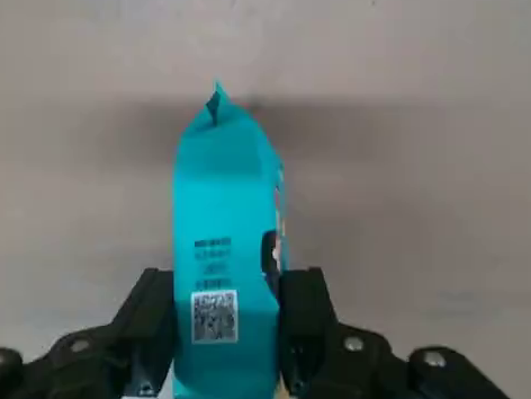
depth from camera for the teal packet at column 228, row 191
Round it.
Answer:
12 cm.
